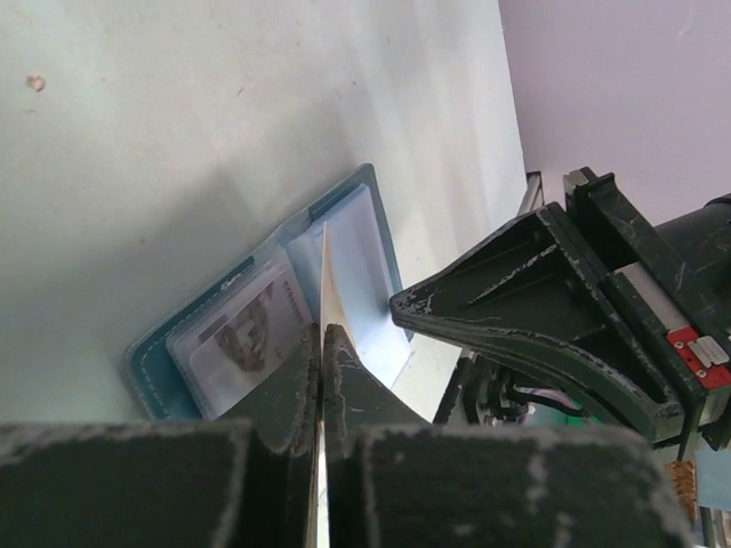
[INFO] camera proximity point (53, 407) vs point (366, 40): Point (53, 407)
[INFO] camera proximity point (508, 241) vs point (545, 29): Point (508, 241)
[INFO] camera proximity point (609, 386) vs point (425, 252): Point (609, 386)
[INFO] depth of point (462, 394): 0.366 m
